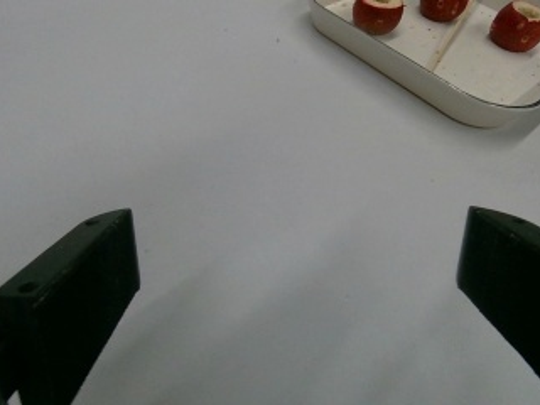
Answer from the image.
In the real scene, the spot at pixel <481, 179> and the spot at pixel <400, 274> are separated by 0.070 metres, point to point.
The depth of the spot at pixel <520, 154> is 0.183 metres.
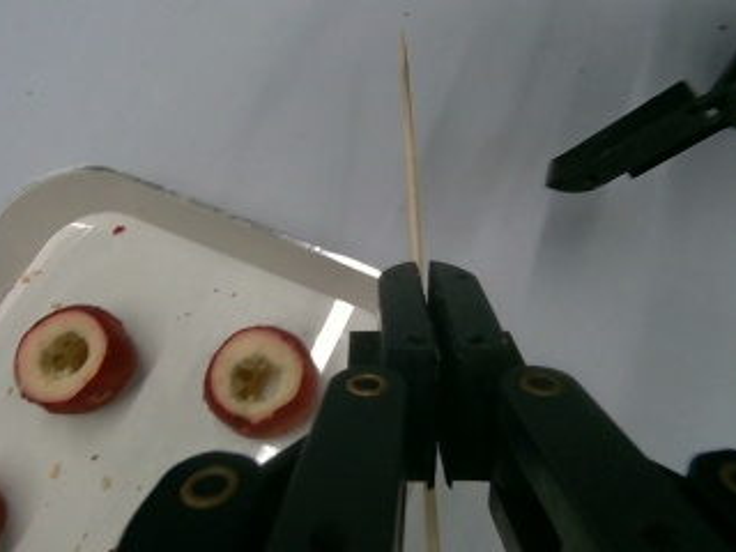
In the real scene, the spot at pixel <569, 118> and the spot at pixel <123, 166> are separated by 0.172 metres, point to point.
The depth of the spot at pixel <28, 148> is 0.195 metres.
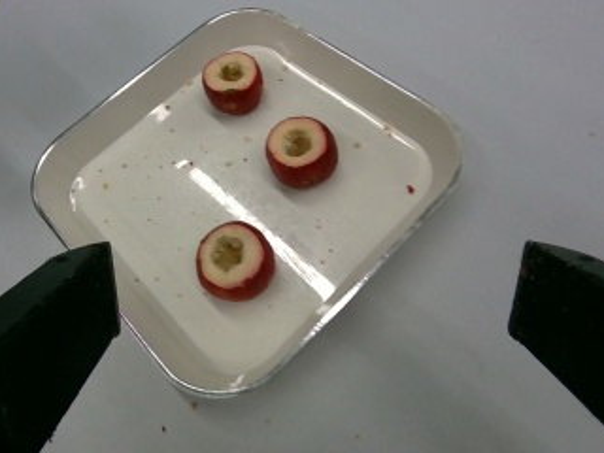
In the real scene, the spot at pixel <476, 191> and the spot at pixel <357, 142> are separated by 0.056 metres, point to point.
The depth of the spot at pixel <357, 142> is 0.192 metres.
